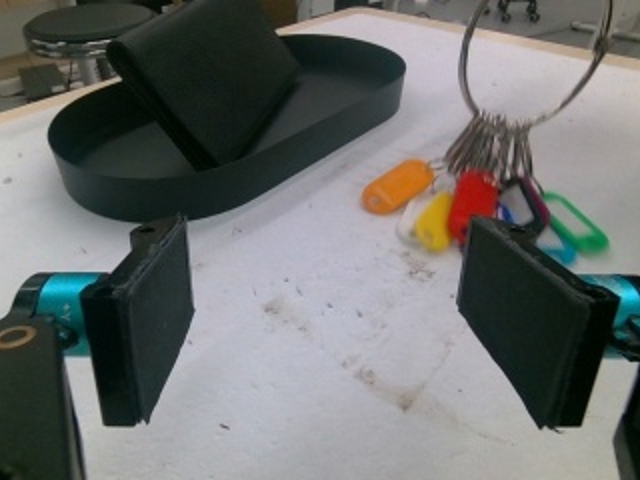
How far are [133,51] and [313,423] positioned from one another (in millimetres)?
212

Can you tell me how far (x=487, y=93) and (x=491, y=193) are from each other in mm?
195

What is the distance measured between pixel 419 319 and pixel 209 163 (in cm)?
15.7

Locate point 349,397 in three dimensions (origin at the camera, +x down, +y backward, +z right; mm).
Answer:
(60, -167, 11)

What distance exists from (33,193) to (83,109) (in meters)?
0.074

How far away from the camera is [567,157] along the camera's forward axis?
31.8cm

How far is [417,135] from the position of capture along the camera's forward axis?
13.19 inches

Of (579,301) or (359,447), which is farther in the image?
(359,447)

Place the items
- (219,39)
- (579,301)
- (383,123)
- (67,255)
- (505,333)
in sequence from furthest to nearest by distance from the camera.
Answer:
(383,123) → (219,39) → (67,255) → (505,333) → (579,301)

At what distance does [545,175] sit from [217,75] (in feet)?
0.752

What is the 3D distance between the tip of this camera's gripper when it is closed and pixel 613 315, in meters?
0.062

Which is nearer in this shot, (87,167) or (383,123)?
(87,167)

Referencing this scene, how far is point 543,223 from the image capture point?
0.785ft

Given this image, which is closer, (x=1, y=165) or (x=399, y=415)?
(x=399, y=415)

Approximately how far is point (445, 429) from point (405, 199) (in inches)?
5.48

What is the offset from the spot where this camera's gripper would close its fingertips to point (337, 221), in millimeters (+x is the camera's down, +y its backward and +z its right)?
(-18, -136, 8)

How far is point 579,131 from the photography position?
35.0 centimetres

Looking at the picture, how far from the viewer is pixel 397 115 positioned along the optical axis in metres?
0.361

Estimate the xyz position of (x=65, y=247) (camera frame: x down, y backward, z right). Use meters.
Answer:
(0.004, -0.223, -0.137)

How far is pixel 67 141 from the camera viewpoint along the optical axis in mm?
279

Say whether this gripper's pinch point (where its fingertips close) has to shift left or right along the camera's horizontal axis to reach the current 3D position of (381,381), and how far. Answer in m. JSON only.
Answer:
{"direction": "right", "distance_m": 0.023}

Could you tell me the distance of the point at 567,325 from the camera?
74 millimetres

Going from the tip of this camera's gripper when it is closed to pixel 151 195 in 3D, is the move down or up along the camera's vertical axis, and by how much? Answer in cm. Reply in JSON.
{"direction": "up", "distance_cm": 3.2}

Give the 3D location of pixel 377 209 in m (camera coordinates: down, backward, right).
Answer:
(-0.018, -0.259, 0.033)

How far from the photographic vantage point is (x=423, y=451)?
15.3 centimetres

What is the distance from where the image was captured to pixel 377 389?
171mm

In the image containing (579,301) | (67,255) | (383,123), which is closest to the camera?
(579,301)
